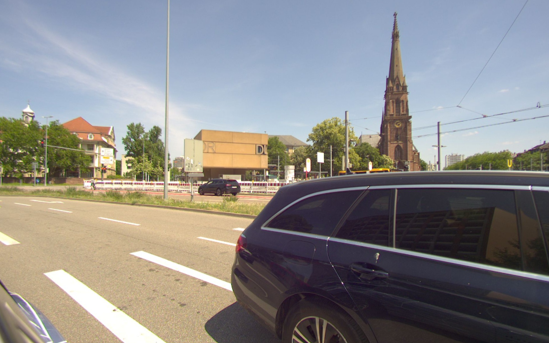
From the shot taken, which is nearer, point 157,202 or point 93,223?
point 93,223

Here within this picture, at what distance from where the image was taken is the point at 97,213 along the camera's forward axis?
12.4m

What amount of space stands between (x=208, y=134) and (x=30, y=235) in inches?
1205

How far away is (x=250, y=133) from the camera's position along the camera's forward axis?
131 ft

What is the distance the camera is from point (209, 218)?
10.4 m

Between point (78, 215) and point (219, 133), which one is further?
point (219, 133)

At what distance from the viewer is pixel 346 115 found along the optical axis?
25.4 meters

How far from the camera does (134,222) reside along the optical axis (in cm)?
953

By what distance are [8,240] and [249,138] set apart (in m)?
33.5

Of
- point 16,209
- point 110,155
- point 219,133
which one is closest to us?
point 16,209

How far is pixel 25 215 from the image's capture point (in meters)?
12.0

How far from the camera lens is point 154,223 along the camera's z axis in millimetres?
9599

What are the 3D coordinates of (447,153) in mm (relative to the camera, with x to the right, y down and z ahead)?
(1168, -118, 2022)

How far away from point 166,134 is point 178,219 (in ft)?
24.3

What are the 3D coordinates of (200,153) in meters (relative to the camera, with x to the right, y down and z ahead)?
(-3.90, -0.91, 15.16)

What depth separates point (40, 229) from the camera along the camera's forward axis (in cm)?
855

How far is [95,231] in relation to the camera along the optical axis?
26.6ft

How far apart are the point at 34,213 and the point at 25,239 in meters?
7.32

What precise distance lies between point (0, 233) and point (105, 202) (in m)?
9.69

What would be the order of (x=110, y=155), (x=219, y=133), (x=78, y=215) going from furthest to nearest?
(x=110, y=155) → (x=219, y=133) → (x=78, y=215)

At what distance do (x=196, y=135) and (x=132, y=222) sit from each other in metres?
33.3

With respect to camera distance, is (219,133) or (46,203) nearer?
(46,203)

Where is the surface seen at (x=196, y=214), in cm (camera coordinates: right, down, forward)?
(-309, 164, 1149)
